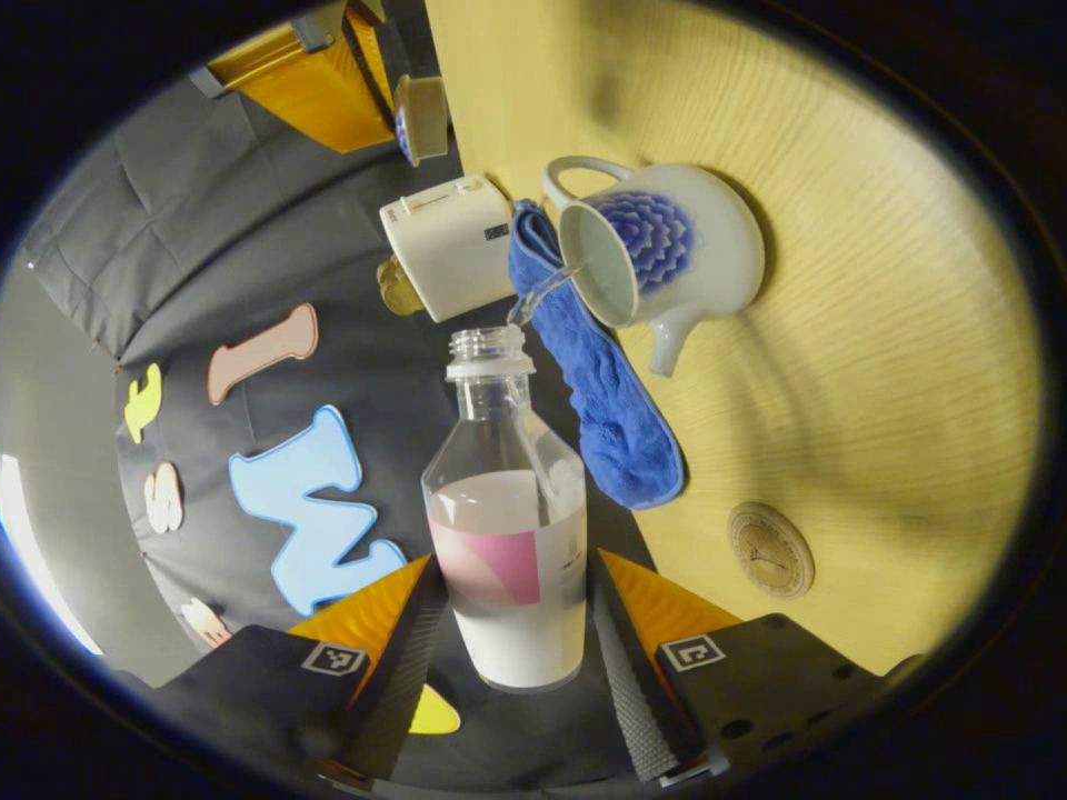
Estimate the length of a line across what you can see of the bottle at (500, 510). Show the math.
True size ≈ 5.3 cm
Edges: (427, 519), (586, 500)
Size in pixels = √((586 − 427)² + (519 − 500)²) = 160 px
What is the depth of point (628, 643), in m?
0.069
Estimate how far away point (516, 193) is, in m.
0.358
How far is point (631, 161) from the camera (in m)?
0.162
